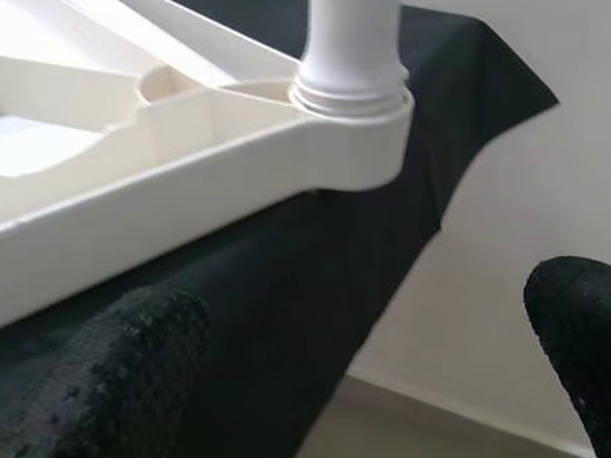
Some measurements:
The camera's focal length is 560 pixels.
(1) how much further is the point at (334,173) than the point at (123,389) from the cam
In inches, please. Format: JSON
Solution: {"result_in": 7.7}
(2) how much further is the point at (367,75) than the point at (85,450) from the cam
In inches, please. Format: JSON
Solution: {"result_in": 7.7}
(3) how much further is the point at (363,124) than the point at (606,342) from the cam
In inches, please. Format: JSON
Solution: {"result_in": 7.2}
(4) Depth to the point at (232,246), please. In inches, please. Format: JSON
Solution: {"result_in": 8.9}
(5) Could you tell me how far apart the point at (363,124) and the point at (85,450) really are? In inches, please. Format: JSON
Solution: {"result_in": 8.6}
